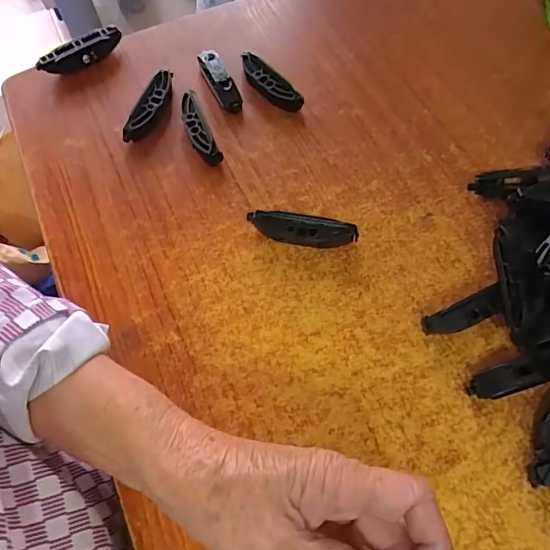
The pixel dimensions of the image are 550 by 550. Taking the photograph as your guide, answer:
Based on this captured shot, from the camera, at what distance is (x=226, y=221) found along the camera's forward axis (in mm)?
363

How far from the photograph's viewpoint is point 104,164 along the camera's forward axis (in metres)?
0.392

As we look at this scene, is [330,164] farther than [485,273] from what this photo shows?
Yes

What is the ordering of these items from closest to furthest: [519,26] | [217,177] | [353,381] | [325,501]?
1. [325,501]
2. [353,381]
3. [217,177]
4. [519,26]

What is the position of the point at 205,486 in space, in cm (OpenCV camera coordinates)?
(-3.0, 9.3, 20.4)

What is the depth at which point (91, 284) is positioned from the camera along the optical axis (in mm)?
347

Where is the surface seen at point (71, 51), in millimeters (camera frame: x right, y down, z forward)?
(-189, -207, 430)

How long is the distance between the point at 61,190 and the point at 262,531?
307 millimetres

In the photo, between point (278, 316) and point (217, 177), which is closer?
point (278, 316)

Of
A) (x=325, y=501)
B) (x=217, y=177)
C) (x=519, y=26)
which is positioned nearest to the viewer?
(x=325, y=501)

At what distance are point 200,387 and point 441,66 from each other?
0.356 metres

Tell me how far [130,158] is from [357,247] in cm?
20.4

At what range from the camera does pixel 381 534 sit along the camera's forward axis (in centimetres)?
22.4

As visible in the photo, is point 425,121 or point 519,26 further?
point 519,26

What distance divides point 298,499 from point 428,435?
0.391 feet

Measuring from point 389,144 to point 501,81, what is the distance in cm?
14.0

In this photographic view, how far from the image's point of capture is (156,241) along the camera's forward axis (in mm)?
359

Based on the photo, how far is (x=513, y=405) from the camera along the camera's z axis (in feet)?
0.971

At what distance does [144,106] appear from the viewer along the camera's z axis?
0.396 metres

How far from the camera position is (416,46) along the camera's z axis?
44.6 cm

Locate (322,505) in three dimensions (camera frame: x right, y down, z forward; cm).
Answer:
(2.1, 10.4, 20.9)

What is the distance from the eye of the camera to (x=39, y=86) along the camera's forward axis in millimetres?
435

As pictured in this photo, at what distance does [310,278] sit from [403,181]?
4.52 inches
